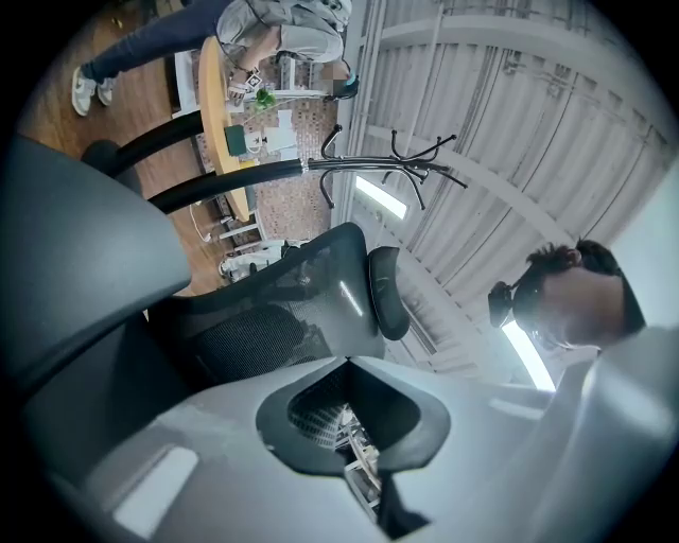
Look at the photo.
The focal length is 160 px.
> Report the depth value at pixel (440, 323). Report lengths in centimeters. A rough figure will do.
232cm.
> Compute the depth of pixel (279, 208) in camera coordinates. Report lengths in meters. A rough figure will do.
2.73m.
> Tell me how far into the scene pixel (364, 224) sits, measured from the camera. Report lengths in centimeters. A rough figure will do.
304cm.
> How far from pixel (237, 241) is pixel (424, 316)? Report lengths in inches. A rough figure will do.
145in.
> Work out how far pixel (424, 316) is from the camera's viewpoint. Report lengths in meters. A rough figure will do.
2.61m.
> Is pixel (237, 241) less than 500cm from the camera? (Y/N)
Y.
